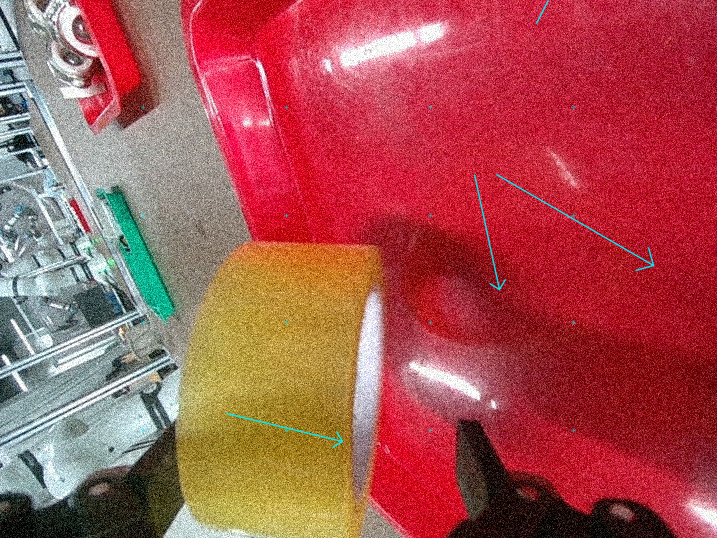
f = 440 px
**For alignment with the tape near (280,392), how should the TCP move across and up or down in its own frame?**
left: 0.012 metres / up: 0.031 metres

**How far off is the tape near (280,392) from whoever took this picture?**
0.119 metres

